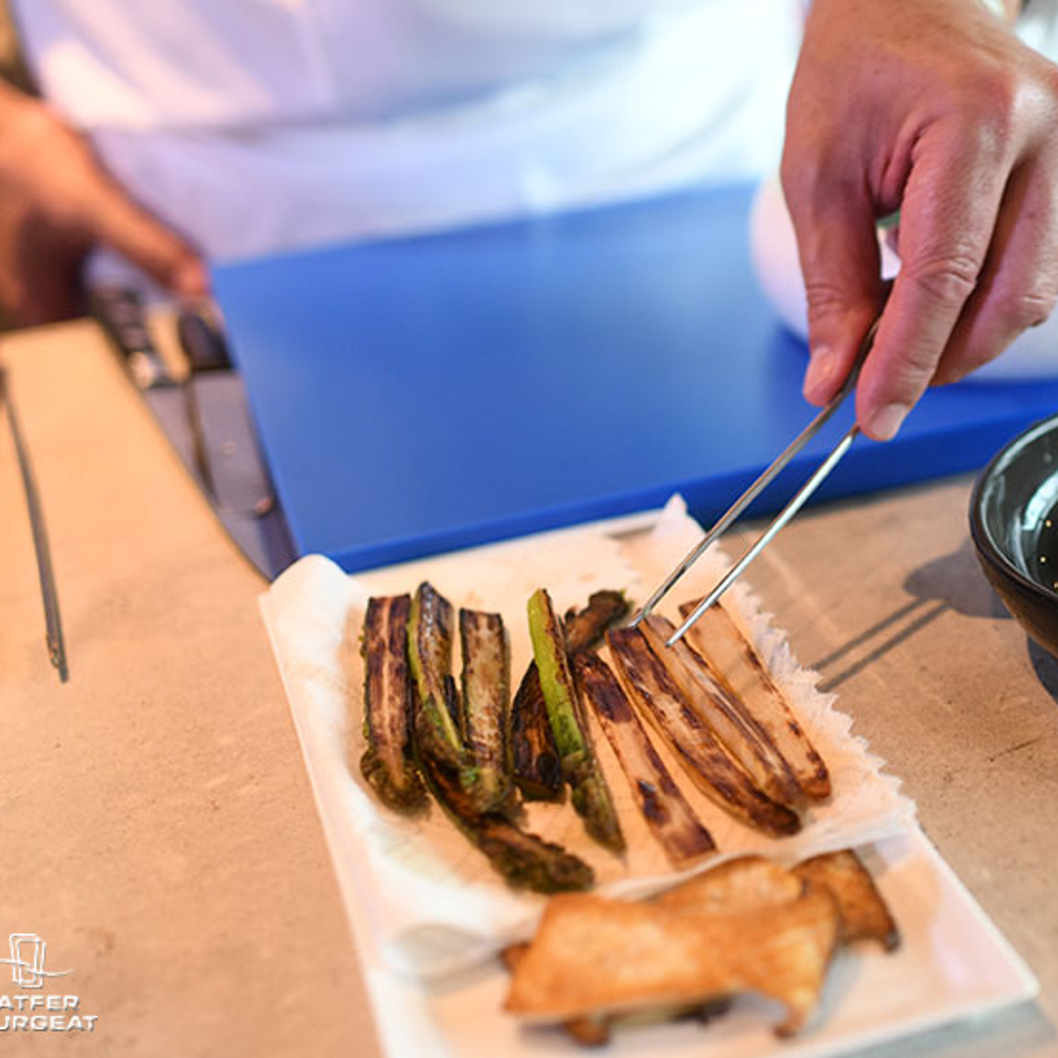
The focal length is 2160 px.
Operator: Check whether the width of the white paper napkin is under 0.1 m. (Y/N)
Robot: N
